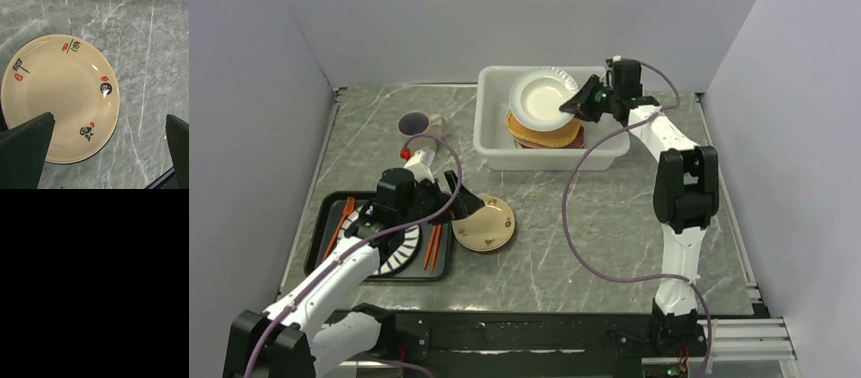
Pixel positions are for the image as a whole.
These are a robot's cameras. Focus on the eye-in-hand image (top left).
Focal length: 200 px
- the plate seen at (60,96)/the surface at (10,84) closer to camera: The surface at (10,84)
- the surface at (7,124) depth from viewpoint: 8.0 inches
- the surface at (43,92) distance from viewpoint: 9.5 inches
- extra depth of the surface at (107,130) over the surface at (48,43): 1.4 inches
